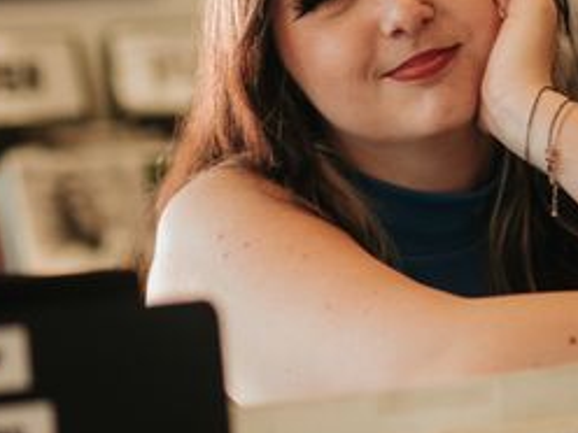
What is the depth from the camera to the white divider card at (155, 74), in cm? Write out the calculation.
Edges: (151, 20), (151, 121)
Actual span parallel to the image plane ~ 17.1 cm
Span in pixels = 121 - 20 = 101 px
Focal length ~ 2230 px
Distance from the camera = focal length * actual span / span in pixels = 2230 * 17.1 / 101 = 377.6 cm
